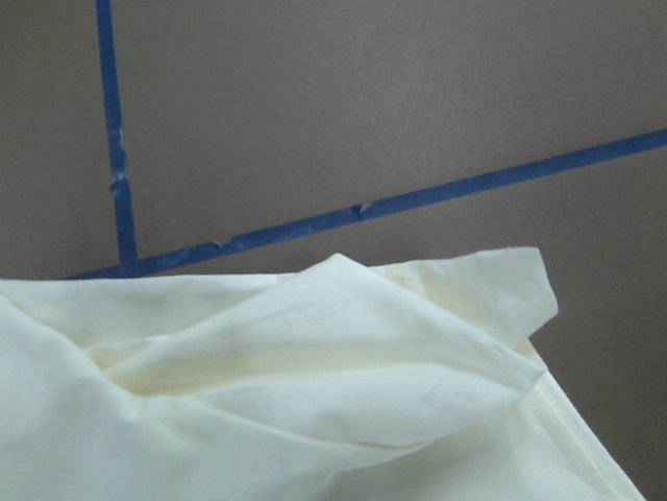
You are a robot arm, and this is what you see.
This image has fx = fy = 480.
Would you say the spot at (173, 449) or the spot at (49, 67) is farther from the camera?
The spot at (49, 67)

distance camera the spot at (452, 219)
(Unit: inches)
9.6 inches

camera to the spot at (222, 310) longer than camera to the spot at (6, 100)?
No

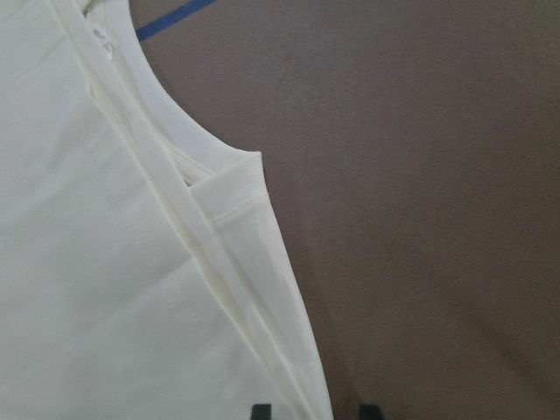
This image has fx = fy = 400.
Would you say the spot at (284, 335) or the spot at (274, 157) is farther from the camera?
The spot at (274, 157)

distance camera the spot at (512, 157)
(Unit: inches)
7.1 inches

camera to the spot at (402, 45) longer than camera to the spot at (319, 259)?
Yes

